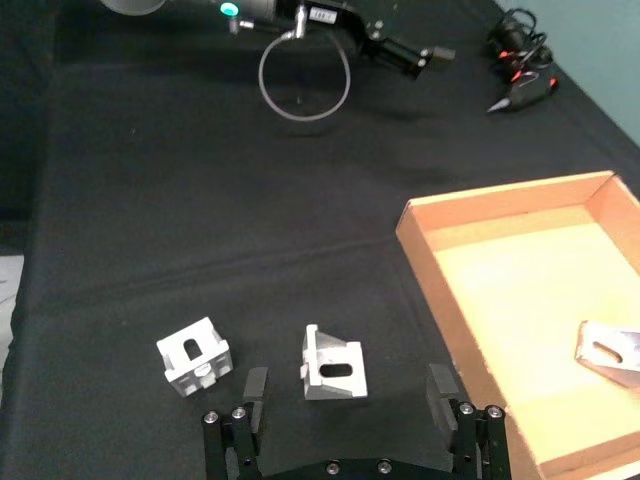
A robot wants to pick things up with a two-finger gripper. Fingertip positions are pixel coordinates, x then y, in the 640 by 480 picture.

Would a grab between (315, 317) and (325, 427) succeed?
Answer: Yes

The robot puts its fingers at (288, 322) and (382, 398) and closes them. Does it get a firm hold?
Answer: Yes

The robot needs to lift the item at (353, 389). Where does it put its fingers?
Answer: [[285, 367], [337, 367]]

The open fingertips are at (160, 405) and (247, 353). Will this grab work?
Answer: Yes

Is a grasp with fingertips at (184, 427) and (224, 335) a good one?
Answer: No

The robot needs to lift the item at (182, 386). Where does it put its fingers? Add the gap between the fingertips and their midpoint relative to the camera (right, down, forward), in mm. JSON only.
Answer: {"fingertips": [[151, 409], [252, 347]], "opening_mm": 66, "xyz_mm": [-68, 81, 234]}

